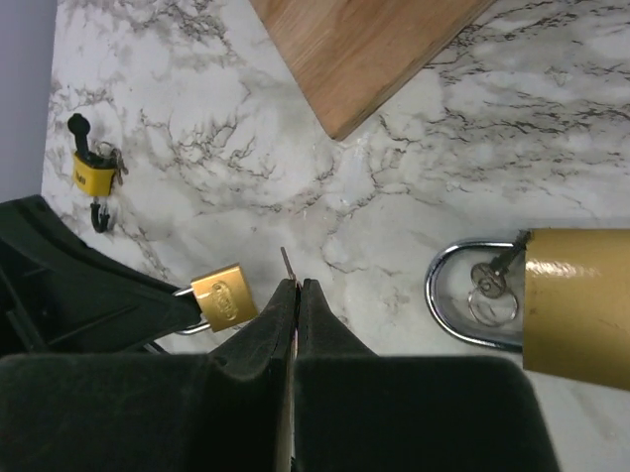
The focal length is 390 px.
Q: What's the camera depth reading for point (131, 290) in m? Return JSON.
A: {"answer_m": 0.222}
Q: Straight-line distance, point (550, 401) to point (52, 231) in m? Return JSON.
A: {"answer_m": 0.277}
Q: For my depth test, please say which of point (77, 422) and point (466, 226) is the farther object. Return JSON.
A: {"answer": "point (466, 226)"}
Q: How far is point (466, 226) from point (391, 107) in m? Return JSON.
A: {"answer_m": 0.083}
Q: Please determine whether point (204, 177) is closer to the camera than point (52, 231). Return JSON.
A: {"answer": false}
